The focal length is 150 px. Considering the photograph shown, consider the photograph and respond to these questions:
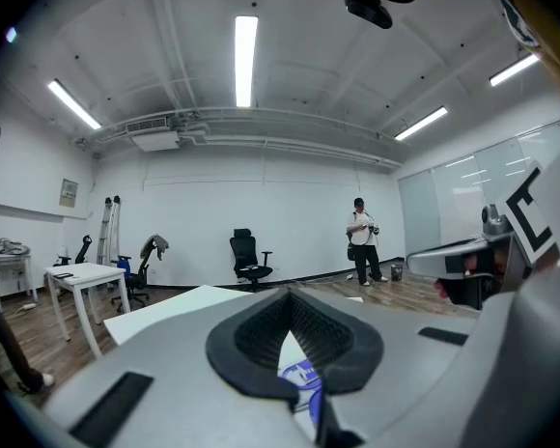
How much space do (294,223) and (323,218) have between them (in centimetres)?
70.4

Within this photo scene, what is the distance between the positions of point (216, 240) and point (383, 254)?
410.6cm

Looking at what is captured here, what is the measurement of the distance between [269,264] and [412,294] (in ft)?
8.291

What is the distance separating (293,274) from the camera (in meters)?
2.885

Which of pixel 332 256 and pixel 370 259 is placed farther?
pixel 332 256

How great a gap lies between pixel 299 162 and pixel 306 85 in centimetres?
159.2

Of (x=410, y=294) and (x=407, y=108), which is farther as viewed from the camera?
(x=407, y=108)

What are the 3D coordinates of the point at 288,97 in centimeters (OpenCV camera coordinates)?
(13.2, -255.6, 235.6)

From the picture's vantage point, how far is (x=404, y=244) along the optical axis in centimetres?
348.6

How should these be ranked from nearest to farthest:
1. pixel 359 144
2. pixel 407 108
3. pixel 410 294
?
1. pixel 410 294
2. pixel 407 108
3. pixel 359 144

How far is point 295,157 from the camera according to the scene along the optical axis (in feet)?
10.128

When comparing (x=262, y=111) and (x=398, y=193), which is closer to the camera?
(x=262, y=111)

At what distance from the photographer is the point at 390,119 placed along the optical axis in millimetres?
2503

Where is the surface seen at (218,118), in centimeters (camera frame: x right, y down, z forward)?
(-116.7, -195.4, 225.2)

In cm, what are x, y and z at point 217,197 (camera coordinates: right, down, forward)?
(-119.2, -50.1, 265.8)

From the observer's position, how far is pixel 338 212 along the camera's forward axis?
3.191 meters

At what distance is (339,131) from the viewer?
3118 millimetres

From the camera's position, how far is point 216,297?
0.659m

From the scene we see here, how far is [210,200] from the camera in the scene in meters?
2.625

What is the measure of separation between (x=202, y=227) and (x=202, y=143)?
1559 millimetres

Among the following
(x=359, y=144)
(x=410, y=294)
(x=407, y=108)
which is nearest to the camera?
(x=410, y=294)

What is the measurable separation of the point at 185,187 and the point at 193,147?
2.946 ft

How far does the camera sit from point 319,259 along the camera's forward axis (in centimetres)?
302.3
